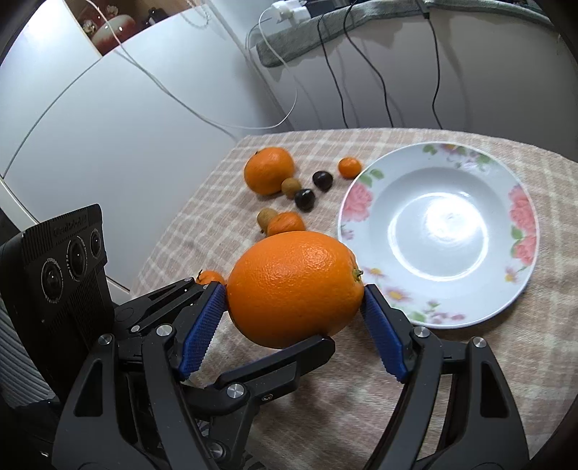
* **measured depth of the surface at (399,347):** 6.5 centimeters
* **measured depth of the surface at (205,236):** 32.6 centimeters
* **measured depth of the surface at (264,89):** 53.9 centimeters
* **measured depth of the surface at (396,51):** 28.7 centimeters
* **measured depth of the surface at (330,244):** 10.4 centimeters
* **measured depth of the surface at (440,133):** 22.9 centimeters
